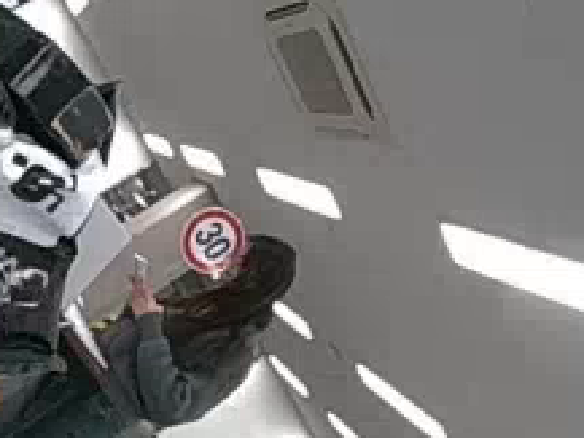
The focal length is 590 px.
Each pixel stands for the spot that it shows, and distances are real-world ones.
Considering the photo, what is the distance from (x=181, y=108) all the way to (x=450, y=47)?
12.535 feet

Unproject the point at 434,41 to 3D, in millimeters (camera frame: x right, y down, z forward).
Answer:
(606, -774, 2616)

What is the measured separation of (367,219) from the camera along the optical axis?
4.039 meters

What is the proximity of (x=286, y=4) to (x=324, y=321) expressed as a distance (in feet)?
11.317

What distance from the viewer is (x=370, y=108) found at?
10.818ft

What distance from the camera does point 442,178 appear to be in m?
3.147

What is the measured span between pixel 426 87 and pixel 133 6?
3.626m

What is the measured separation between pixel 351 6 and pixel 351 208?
61.80 inches

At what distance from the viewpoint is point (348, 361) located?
5880mm

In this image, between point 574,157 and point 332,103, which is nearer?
point 574,157

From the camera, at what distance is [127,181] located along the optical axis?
26.525 feet

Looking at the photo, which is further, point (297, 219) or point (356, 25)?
point (297, 219)

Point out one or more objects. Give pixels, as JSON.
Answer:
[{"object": "white-marked black packet", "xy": [25, 192]}]

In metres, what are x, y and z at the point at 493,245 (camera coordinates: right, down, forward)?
(0.975, 0.127, 3.076)

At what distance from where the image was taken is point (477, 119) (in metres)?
2.693

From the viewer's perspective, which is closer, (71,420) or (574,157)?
(71,420)

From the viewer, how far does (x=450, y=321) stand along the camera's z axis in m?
3.927

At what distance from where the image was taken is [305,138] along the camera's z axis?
4.110 metres
